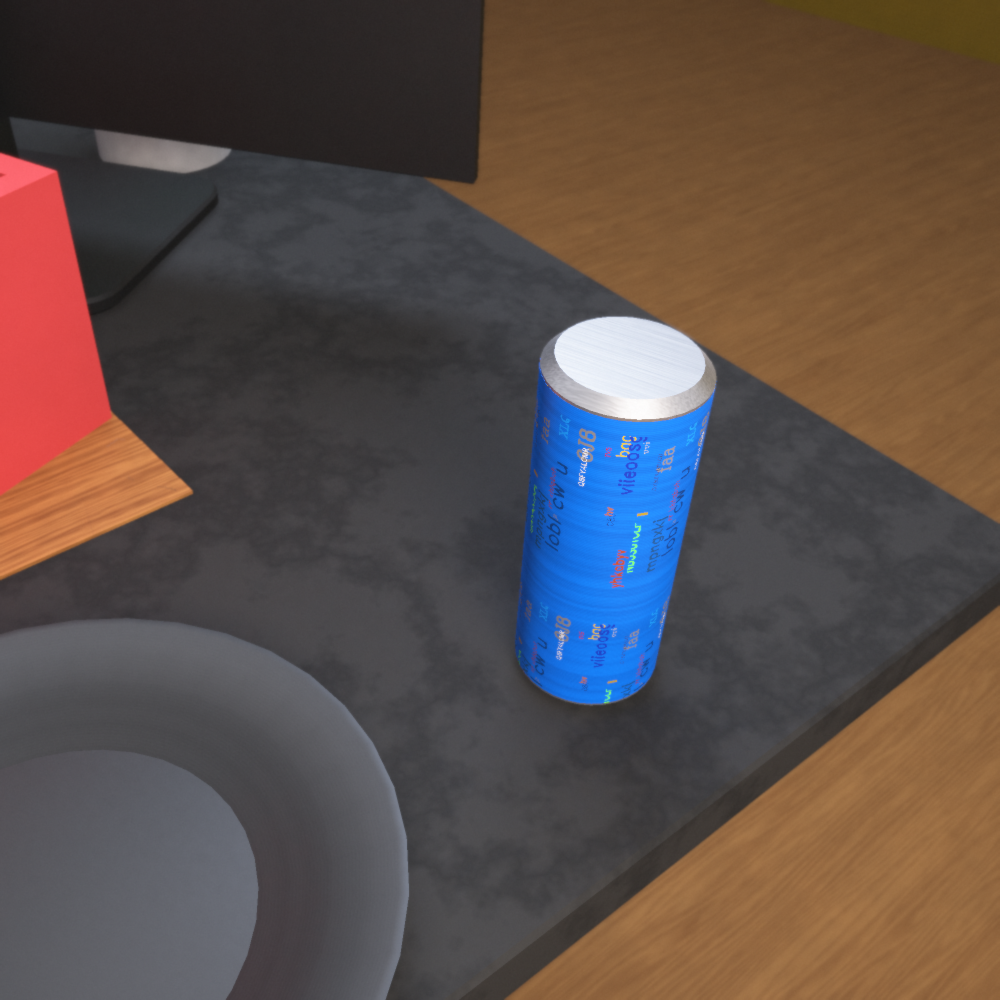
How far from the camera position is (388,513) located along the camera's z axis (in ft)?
1.525

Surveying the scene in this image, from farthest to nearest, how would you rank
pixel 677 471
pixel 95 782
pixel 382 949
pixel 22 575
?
pixel 22 575 > pixel 95 782 > pixel 677 471 > pixel 382 949

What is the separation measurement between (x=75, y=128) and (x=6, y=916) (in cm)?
60.8

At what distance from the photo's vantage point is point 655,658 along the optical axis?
0.392m

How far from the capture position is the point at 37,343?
448 mm

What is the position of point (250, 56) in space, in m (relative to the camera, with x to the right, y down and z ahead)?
(-0.125, -0.222, 0.541)

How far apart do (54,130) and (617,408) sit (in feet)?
2.016

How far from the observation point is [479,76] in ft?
1.720

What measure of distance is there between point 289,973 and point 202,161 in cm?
56.6

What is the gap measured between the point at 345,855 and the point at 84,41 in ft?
1.464

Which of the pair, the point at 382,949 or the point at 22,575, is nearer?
the point at 382,949

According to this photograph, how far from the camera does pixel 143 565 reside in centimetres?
43.3

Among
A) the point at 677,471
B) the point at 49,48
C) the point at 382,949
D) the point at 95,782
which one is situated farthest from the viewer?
the point at 49,48

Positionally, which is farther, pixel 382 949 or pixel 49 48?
pixel 49 48

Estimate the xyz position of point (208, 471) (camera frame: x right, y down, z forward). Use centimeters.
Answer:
(-13.0, -1.3, 48.0)

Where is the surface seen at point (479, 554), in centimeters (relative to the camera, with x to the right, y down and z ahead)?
(-0.9, 2.3, 44.8)

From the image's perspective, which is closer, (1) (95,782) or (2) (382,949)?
(2) (382,949)

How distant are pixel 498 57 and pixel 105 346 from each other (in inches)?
107.94

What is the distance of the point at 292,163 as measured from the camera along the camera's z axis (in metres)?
0.734

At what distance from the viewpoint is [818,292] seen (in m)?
2.085

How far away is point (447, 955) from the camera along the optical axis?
1.039ft

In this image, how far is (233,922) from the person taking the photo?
1.039 ft

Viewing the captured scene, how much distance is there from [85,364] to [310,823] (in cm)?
24.8
